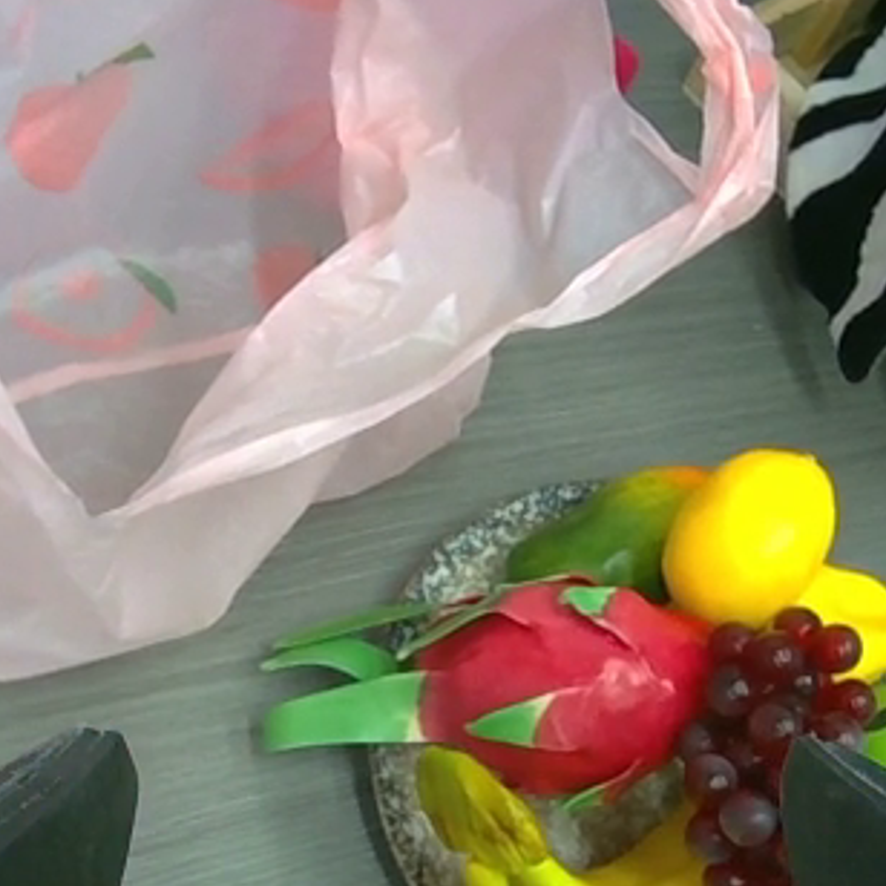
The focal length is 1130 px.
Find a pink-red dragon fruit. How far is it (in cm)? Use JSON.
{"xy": [565, 683], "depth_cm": 43.2}
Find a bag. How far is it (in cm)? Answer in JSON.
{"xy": [21, 257], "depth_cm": 50.9}
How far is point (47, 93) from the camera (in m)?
0.434
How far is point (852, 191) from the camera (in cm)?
62.0
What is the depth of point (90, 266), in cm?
53.8
